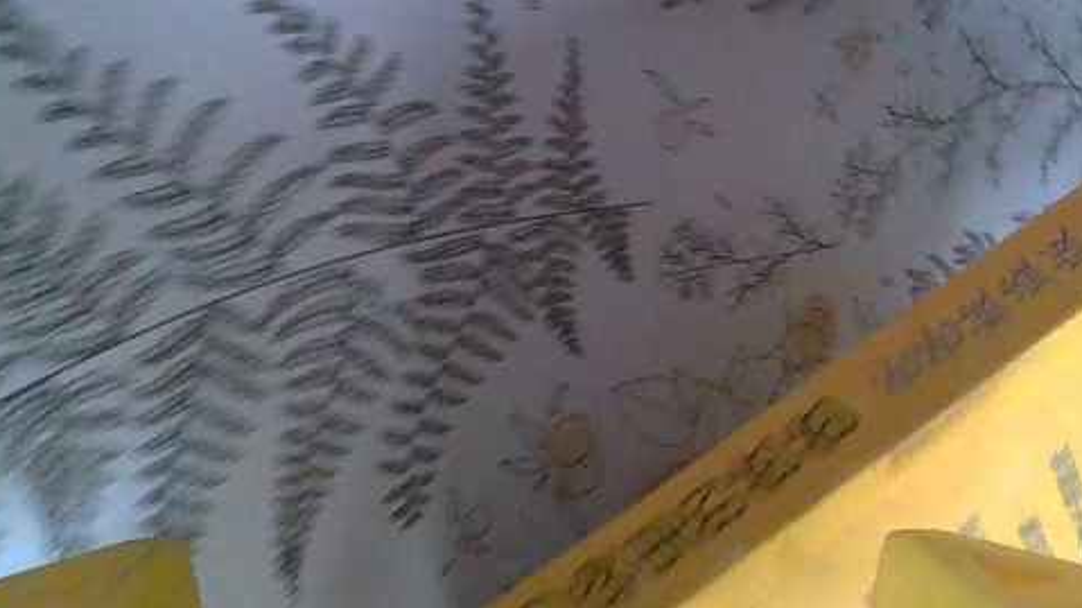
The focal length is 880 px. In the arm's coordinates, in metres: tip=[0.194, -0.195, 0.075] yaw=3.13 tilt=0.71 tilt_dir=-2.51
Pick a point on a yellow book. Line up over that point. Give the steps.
Yellow book: at (1044, 410)
Spot straight below the gripper: (323, 449)
Error right in the picture ≈ 0.057 m
Error up in the picture ≈ 0.014 m
Picture right, in the arm's axes = (cos(yaw), sin(yaw)) = (cos(3.13), sin(3.13)) = (-1.000, 0.012)
Picture up, in the arm's axes = (-sin(yaw), cos(yaw)) = (-0.012, -1.000)
Move = error right × picture right + error up × picture up = 0.057 × (-1.000, 0.012) + 0.014 × (-0.012, -1.000) = (-0.057, -0.013) m
New position = tip + move = (0.194, -0.195) + (-0.057, -0.013) = (0.137, -0.208) m
Length of the move = √((-0.057)² + (-0.013)²) = 0.058 m
Lined up already (within 0.02 m)? 0.058 ≥ 0.02, so no
